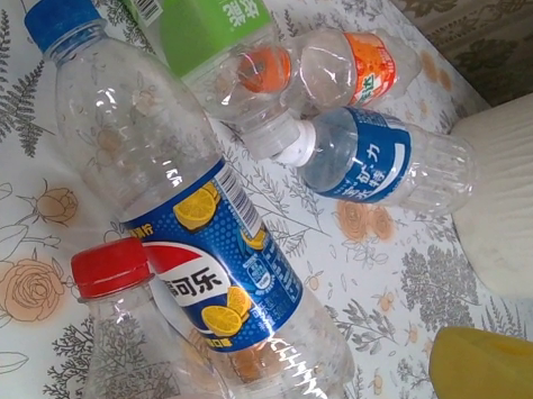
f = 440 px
Operator: If I drag the white cap at (296,144) straight away from the red-capped bottle at (145,370), which way does it move in the image, right or left?
Robot: right
Operator: Does a band rising from the image's bottom edge touch the blue-capped bottle at (179,201) before it touches the small orange-labelled bottle at (335,71)?
Robot: yes
Operator: Suppose the blue-capped bottle at (179,201) and the white cap at (296,144) switched positions. On which side of the blue-capped bottle at (179,201) would the white cap at (296,144) then be, right or left?
Robot: left
Operator: Which of the blue-capped bottle at (179,201) or the small orange-labelled bottle at (335,71) leaves more empty space between itself and the top of the image?
Robot: the blue-capped bottle
Operator: Moving straight at a fixed speed, which of the red-capped bottle at (145,370) or the small orange-labelled bottle at (335,71) would take the camera more seconds to touch?
Robot: the small orange-labelled bottle
